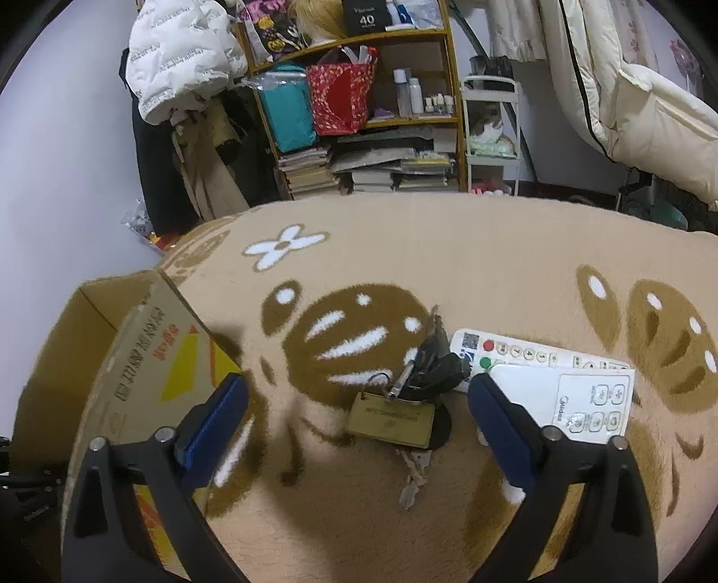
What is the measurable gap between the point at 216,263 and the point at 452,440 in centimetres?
33.2

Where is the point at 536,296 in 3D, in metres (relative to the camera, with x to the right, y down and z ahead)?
(0.148, -0.001, 0.198)

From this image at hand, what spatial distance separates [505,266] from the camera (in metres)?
0.229

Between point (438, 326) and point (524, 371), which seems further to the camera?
point (438, 326)

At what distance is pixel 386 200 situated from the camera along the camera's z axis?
1.187 feet

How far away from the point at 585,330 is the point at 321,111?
890 millimetres

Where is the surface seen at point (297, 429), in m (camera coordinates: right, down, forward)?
(-0.040, 0.087, 0.164)

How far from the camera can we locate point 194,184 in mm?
848

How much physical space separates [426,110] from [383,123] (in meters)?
0.182

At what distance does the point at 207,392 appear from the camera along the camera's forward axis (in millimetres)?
157

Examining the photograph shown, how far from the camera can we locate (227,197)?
0.937 m

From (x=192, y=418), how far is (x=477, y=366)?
0.499 ft

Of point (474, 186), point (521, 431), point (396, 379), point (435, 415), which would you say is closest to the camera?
point (521, 431)

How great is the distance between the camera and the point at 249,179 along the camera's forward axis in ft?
3.192

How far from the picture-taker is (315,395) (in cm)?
17.9

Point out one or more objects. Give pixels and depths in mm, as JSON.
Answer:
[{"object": "box", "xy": [134, 358], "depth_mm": 101}, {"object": "white cart", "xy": [491, 134], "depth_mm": 749}, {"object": "cluttered shelf", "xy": [359, 112], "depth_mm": 731}, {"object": "tan tag", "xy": [392, 417], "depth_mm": 151}]

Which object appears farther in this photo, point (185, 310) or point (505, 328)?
point (505, 328)

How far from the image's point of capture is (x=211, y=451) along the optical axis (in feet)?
0.224
